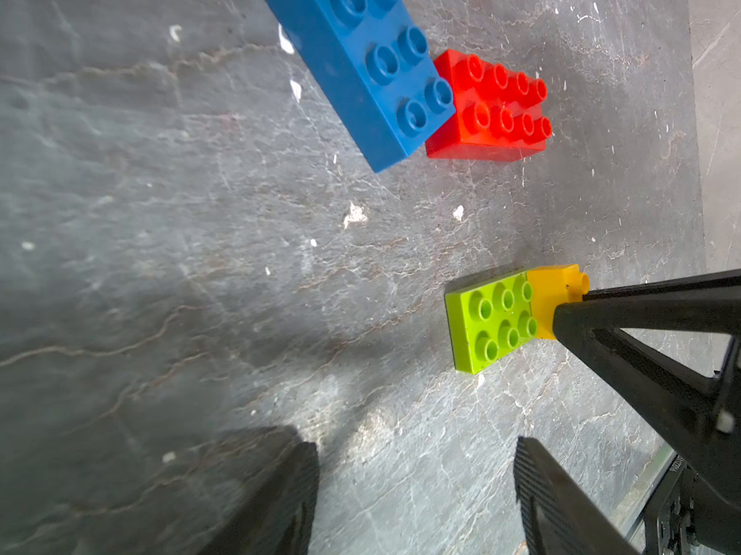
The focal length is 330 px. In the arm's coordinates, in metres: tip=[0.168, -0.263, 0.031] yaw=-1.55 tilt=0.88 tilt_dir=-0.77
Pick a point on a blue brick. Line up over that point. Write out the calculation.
Blue brick: pixel (361, 43)
Spot straight below the gripper: (375, 442)
Error right in the picture ≈ -0.020 m
Error up in the picture ≈ 0.113 m
Picture right, in the arm's axes = (cos(yaw), sin(yaw)) = (cos(-1.55), sin(-1.55)) = (0.021, -1.000)
Picture up, in the arm's axes = (-sin(yaw), cos(yaw)) = (1.000, 0.021)
Move = error right * picture right + error up * picture up = -0.020 * (0.021, -1.000) + 0.113 * (1.000, 0.021) = (0.113, 0.022) m
Target = tip + move = (0.168, -0.263) + (0.113, 0.022) = (0.281, -0.241) m
Length of the move = sqrt(0.113^2 + 0.022^2) = 0.115 m
Lined up to begin with (within 0.02 m)? 0.115 >= 0.02, so no
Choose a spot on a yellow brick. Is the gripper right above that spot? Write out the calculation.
Yellow brick: pixel (558, 282)
Spot straight below the gripper: (375, 442)
Error right in the picture ≈ 0.075 m
Error up in the picture ≈ 0.053 m
Picture right, in the arm's axes = (cos(yaw), sin(yaw)) = (cos(-1.55), sin(-1.55)) = (0.021, -1.000)
Picture up, in the arm's axes = (-sin(yaw), cos(yaw)) = (1.000, 0.021)
Move = error right * picture right + error up * picture up = 0.075 * (0.021, -1.000) + 0.053 * (1.000, 0.021) = (0.055, -0.074) m
Target = tip + move = (0.168, -0.263) + (0.055, -0.074) = (0.223, -0.337) m
Length of the move = sqrt(0.055^2 + (-0.074)^2) = 0.092 m
Lined up (within 0.02 m)? 0.092 >= 0.02, so no
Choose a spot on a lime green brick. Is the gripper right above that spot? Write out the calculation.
Lime green brick: pixel (493, 324)
Spot straight below the gripper: (375, 442)
Error right in the picture ≈ 0.051 m
Error up in the picture ≈ 0.037 m
Picture right, in the arm's axes = (cos(yaw), sin(yaw)) = (cos(-1.55), sin(-1.55)) = (0.021, -1.000)
Picture up, in the arm's axes = (-sin(yaw), cos(yaw)) = (1.000, 0.021)
Move = error right * picture right + error up * picture up = 0.051 * (0.021, -1.000) + 0.037 * (1.000, 0.021) = (0.038, -0.050) m
Target = tip + move = (0.168, -0.263) + (0.038, -0.050) = (0.206, -0.313) m
Length of the move = sqrt(0.038^2 + (-0.050)^2) = 0.063 m
Lined up (within 0.02 m)? 0.063 >= 0.02, so no
